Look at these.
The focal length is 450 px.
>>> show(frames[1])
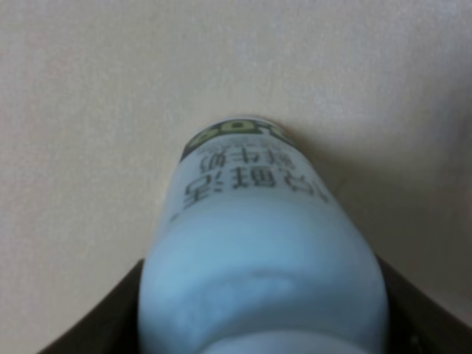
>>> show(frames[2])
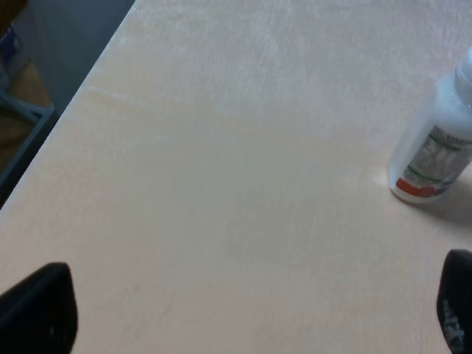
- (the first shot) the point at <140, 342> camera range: 9.0 cm
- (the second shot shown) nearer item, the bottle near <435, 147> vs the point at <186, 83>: the bottle near <435, 147>
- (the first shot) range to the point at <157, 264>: 8.8 cm
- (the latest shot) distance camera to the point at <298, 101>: 49.8 cm
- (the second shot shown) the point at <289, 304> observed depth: 35.8 cm
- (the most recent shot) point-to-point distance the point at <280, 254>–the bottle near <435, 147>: 15.3 cm
